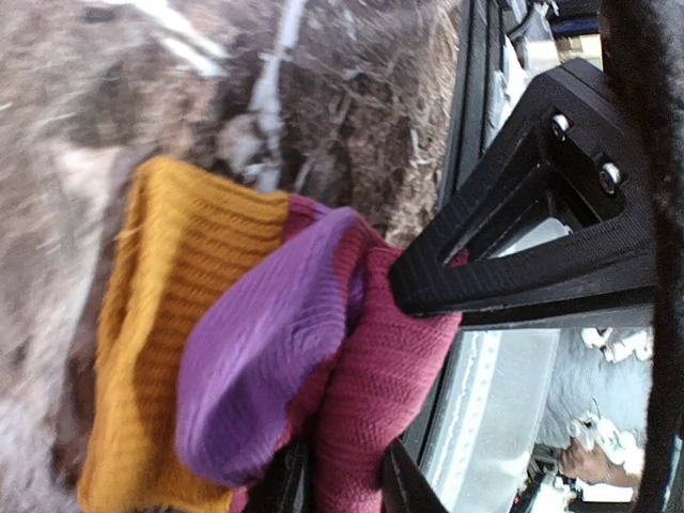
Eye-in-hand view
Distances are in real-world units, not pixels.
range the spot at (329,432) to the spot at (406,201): 0.089 meters
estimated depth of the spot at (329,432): 0.081 meters
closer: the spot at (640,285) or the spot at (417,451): the spot at (640,285)
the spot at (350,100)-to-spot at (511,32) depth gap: 0.158 meters
